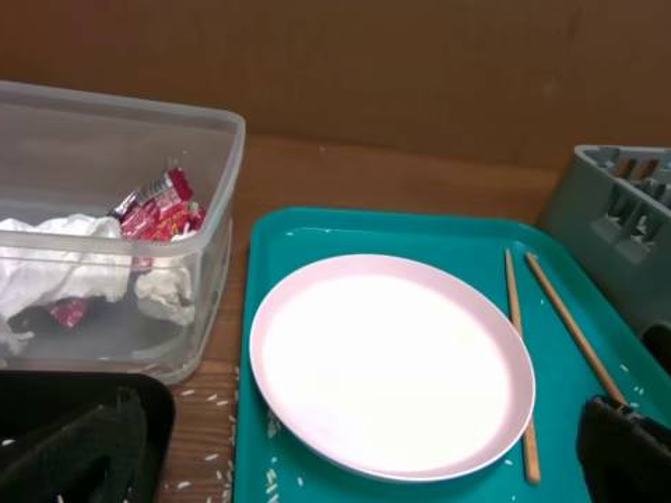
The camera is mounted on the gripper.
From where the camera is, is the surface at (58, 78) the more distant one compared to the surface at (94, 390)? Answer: yes
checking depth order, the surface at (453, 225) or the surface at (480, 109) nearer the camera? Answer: surface at (453, 225)
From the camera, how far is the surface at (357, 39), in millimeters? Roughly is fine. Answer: 537
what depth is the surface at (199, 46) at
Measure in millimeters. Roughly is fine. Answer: 540
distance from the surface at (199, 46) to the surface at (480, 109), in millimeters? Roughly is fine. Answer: 358
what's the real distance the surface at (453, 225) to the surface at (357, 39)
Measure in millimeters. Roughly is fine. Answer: 258
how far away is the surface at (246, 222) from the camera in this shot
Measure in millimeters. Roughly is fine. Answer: 431
